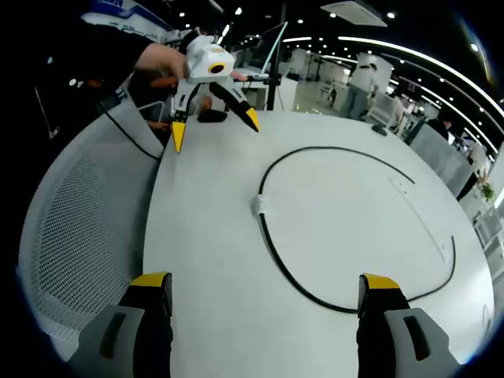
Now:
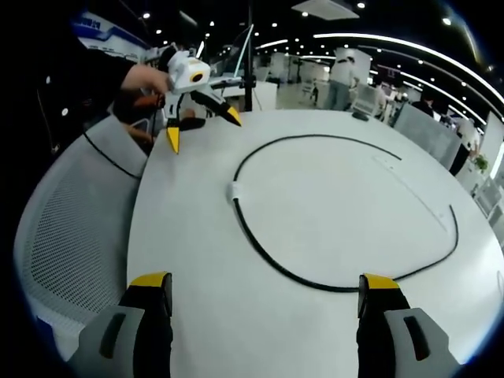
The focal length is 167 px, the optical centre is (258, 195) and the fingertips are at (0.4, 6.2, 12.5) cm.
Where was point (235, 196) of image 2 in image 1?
[261, 211]
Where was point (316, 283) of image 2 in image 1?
[324, 301]
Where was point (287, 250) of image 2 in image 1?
[306, 269]
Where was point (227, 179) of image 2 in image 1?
[252, 188]
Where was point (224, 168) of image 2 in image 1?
[248, 175]
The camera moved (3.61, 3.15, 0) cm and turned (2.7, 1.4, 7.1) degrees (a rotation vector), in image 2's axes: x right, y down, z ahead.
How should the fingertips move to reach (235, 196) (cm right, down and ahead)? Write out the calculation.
In image 1: (261, 211)
Lens distortion: small
Without the rotation = (261, 211) rotated by (-2.7, -1.4, -7.1) degrees = (259, 219)
Shift in x = 259 - 235 = 24 px
Pixels from centre = 259 - 258 = 1 px
Depth = (focal length * move right - pixels from centre * move ahead) / shift = (167 * 3.61 - 1 * 0) / 24 = (602.87 - 0) / 24 = 602.87 / 24 = 25.1 cm
Right of the camera = (x - centre x) * depth / focal length = (235 - 258) * 25.1 / 167 = -3.5 cm
Down from the camera = (y - centre y) * depth / focal length = (196 - 195) * 25.1 / 167 = 0.2 cm
Offset = (right, down, depth) - fingertips = (-3.5, 0.2, 25.1) - (0.4, 6.2, 12.5) = (-3.9, -6.0, 12.6) cm
Between the fingers? no
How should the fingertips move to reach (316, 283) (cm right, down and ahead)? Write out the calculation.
In image 1: (324, 301)
Lens distortion: too large to triangulate
Depth by eye ≈ 15.9 cm
Right of the camera ≈ 6.5 cm
Down from the camera ≈ 9.7 cm
Offset = (right, down, depth) - fingertips = (6.5, 9.7, 15.9) - (0.4, 6.2, 12.5) = (6.1, 3.5, 3.4) cm
Between the fingers? no
